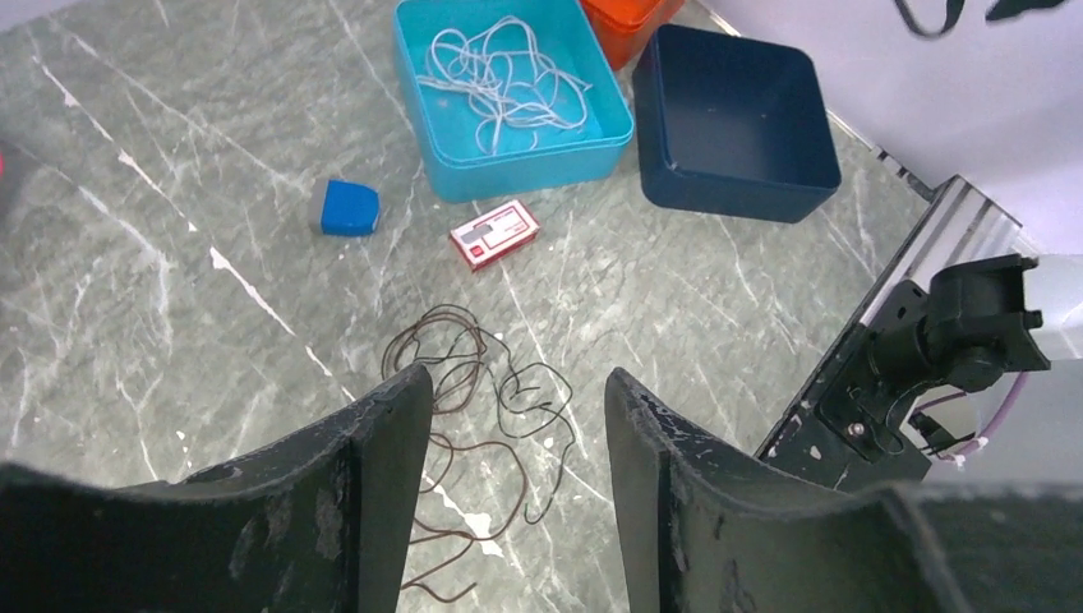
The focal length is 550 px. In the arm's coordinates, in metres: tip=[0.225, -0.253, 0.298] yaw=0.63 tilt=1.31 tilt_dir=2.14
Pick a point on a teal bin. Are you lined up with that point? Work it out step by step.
Teal bin: pixel (574, 156)
Going straight down, the gripper lands at: (446, 487)
Gap right in the image ~ 0.086 m
Gap up in the image ~ 0.278 m
Image right, in the arm's axes = (cos(yaw), sin(yaw)) = (cos(0.63), sin(0.63)) = (0.808, 0.589)
Image up, in the arm's axes = (-sin(yaw), cos(yaw)) = (-0.589, 0.808)
Move = gap right * image right + gap up * image up = 0.086 * (0.808, 0.589) + 0.278 * (-0.589, 0.808) = (-0.094, 0.275) m
Target = tip + move = (0.225, -0.253) + (-0.094, 0.275) = (0.131, 0.022) m
Length of the move = sqrt((-0.094)**2 + 0.275**2) = 0.291 m
Lined up (within 0.02 m)? 0.291 >= 0.02, so no
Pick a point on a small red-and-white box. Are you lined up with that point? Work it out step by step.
Small red-and-white box: pixel (502, 230)
Going straight down, the gripper lands at: (446, 487)
Gap right in the image ~ 0.030 m
Gap up in the image ~ 0.212 m
Image right, in the arm's axes = (cos(yaw), sin(yaw)) = (cos(0.63), sin(0.63)) = (0.808, 0.589)
Image up, in the arm's axes = (-sin(yaw), cos(yaw)) = (-0.589, 0.808)
Move = gap right * image right + gap up * image up = 0.030 * (0.808, 0.589) + 0.212 * (-0.589, 0.808) = (-0.101, 0.189) m
Target = tip + move = (0.225, -0.253) + (-0.101, 0.189) = (0.124, -0.064) m
Length of the move = sqrt((-0.101)**2 + 0.189**2) = 0.214 m
Lined up (within 0.02 m)? 0.214 >= 0.02, so no
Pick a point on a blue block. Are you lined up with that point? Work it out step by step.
Blue block: pixel (344, 210)
Going straight down, the gripper lands at: (446, 487)
Gap right in the image ~ -0.101 m
Gap up in the image ~ 0.210 m
Image right, in the arm's axes = (cos(yaw), sin(yaw)) = (cos(0.63), sin(0.63)) = (0.808, 0.589)
Image up, in the arm's axes = (-sin(yaw), cos(yaw)) = (-0.589, 0.808)
Move = gap right * image right + gap up * image up = -0.101 * (0.808, 0.589) + 0.210 * (-0.589, 0.808) = (-0.205, 0.110) m
Target = tip + move = (0.225, -0.253) + (-0.205, 0.110) = (0.020, -0.143) m
Length of the move = sqrt((-0.205)**2 + 0.110**2) = 0.233 m
Lined up (within 0.02 m)? 0.233 >= 0.02, so no
